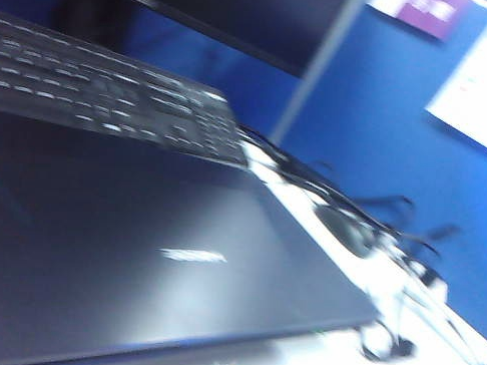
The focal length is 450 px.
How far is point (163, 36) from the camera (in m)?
0.709
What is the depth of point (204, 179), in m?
0.477
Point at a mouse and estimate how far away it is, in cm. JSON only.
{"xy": [356, 235], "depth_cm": 57.2}
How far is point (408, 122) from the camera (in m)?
0.830
